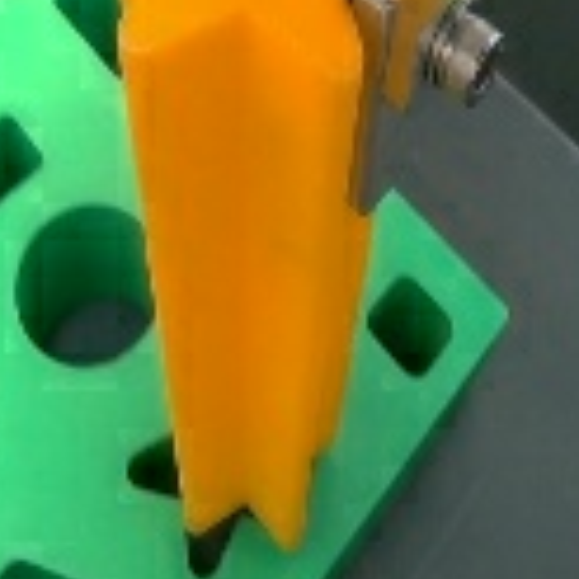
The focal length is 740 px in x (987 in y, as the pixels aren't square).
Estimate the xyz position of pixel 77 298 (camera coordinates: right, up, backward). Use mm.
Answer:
(-91, -3, -310)

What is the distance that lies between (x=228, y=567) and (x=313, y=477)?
0.036 m

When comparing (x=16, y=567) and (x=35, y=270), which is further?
(x=35, y=270)

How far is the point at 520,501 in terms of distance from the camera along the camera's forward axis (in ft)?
1.005

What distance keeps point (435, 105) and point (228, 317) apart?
0.875 ft

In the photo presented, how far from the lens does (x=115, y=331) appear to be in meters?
0.310

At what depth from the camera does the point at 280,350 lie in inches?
6.19

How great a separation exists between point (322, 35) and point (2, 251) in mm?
194

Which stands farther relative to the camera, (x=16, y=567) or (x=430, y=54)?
(x=16, y=567)

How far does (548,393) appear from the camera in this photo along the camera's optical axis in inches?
12.95

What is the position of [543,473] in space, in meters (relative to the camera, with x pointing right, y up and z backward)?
(0.105, -0.057, -0.313)

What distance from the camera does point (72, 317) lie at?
310 millimetres

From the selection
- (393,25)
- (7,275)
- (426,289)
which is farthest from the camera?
(426,289)

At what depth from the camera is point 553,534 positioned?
30.3 cm

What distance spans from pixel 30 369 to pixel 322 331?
134mm

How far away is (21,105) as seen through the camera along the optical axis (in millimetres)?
293

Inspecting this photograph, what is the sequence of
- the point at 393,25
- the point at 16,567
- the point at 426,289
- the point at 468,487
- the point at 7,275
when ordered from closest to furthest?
1. the point at 393,25
2. the point at 16,567
3. the point at 7,275
4. the point at 426,289
5. the point at 468,487

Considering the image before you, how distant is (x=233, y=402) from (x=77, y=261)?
0.144m

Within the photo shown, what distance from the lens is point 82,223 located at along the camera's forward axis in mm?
284

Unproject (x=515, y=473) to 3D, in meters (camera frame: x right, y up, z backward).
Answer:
(0.093, -0.057, -0.311)

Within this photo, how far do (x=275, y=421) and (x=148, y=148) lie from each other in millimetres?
75

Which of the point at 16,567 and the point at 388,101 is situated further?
the point at 16,567

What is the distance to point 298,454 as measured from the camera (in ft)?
0.598
